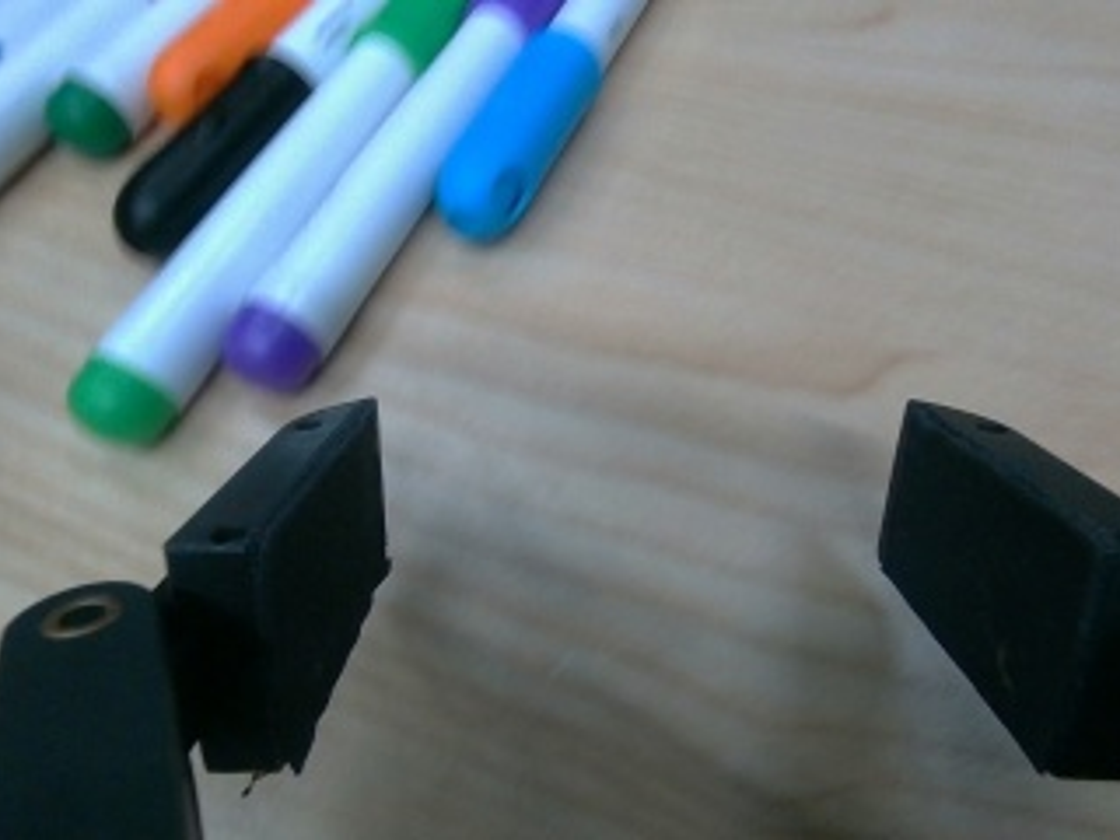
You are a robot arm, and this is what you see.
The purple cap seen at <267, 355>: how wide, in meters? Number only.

0.014

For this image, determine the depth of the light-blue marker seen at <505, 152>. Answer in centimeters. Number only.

13.4

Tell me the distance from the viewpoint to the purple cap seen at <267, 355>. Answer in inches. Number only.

4.6

